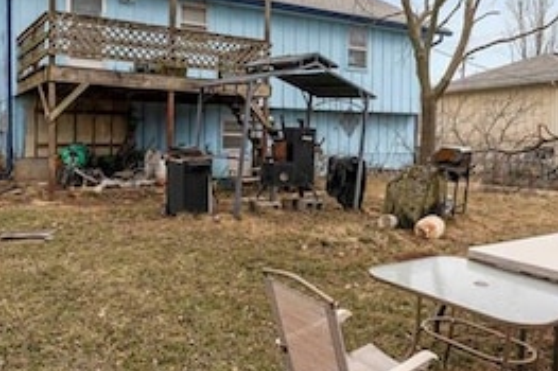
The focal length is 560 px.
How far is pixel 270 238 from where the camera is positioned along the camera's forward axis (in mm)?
7504

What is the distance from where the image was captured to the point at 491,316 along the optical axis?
2.82 m

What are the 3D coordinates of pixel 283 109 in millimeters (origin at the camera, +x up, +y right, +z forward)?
(2138, 142, 15252)

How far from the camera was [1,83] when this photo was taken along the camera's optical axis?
14142mm

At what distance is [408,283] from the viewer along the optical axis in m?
3.35

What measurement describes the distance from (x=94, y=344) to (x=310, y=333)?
2.27m

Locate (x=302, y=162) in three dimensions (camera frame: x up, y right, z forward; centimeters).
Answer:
(46, 43, 1001)

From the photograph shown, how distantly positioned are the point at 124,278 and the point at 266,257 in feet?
5.32

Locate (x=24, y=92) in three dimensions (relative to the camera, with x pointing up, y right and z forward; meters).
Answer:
(2.10, -5.54, 12.40)

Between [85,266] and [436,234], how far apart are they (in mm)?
4650

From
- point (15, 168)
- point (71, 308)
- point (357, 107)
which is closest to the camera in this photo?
point (71, 308)

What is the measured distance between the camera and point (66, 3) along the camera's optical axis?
1253cm

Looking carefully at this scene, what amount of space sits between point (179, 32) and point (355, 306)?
837 centimetres

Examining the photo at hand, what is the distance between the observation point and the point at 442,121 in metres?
25.9

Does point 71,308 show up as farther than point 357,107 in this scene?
No

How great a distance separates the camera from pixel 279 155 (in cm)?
1038

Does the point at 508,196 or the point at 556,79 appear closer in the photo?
the point at 508,196

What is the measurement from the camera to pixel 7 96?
13.4 meters

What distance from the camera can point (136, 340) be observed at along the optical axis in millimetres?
4121

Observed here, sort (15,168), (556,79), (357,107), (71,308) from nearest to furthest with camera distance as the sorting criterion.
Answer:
1. (71,308)
2. (15,168)
3. (357,107)
4. (556,79)

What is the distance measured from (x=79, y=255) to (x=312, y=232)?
311 centimetres

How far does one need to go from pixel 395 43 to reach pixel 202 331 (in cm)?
1467

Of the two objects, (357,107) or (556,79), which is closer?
(357,107)
